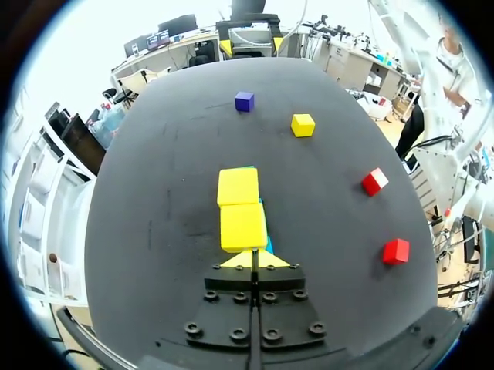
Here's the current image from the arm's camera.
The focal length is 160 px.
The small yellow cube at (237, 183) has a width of 0.031m.
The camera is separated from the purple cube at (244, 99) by 0.282m.
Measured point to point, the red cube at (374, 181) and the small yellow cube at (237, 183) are 0.208m apart.
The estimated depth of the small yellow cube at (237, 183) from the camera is 0.125m.
